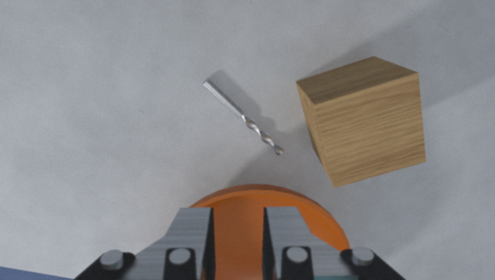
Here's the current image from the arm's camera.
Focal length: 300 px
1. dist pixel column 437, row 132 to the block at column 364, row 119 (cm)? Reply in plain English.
Around 9.6cm, point to point.
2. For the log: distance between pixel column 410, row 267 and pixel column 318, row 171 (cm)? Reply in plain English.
They're about 13.3cm apart.
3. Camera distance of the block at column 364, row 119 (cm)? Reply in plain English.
The block at column 364, row 119 sits about 15.1cm away.
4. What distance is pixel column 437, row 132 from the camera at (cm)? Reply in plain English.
The camera is 21.1cm from pixel column 437, row 132.
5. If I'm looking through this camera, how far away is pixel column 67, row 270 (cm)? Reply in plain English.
Looks like 24.9cm.
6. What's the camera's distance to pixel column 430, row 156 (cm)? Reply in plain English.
The depth is 21.9cm.
